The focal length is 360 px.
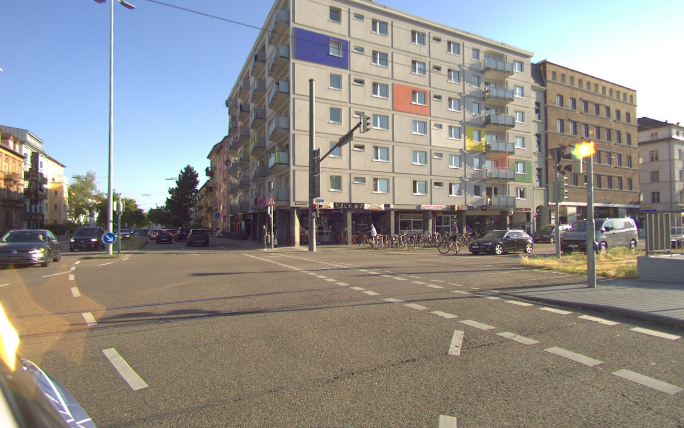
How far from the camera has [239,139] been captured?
42.5m

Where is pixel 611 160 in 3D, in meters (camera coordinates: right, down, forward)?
(37.09, -6.89, 47.98)

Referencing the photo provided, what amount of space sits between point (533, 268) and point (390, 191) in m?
20.5

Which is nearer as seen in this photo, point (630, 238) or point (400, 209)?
point (630, 238)

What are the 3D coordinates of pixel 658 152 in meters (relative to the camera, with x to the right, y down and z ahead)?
(52.93, -9.61, 58.52)

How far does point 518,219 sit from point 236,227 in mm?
37301

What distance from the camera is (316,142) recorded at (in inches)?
1140

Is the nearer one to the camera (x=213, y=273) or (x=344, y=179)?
(x=213, y=273)

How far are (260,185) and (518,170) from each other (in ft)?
93.8

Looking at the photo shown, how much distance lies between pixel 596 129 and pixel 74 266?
57159 mm

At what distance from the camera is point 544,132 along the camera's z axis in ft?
138

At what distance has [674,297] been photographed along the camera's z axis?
6433 millimetres

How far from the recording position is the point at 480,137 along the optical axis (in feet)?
122

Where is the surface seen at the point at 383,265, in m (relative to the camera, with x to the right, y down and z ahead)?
(1.79, 1.96, 13.68)

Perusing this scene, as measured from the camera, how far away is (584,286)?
308 inches

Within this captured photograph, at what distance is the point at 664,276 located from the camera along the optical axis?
887 centimetres

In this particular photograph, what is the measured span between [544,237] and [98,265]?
116 feet

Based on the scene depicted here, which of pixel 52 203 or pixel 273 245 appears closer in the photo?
pixel 273 245

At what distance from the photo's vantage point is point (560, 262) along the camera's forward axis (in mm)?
13336

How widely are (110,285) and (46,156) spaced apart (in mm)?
78274

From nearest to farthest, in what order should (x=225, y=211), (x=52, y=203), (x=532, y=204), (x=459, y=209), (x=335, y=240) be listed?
(x=335, y=240) → (x=459, y=209) → (x=532, y=204) → (x=225, y=211) → (x=52, y=203)

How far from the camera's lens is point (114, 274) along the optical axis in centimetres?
1115

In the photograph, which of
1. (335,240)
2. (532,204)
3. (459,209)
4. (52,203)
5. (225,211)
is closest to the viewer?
(335,240)
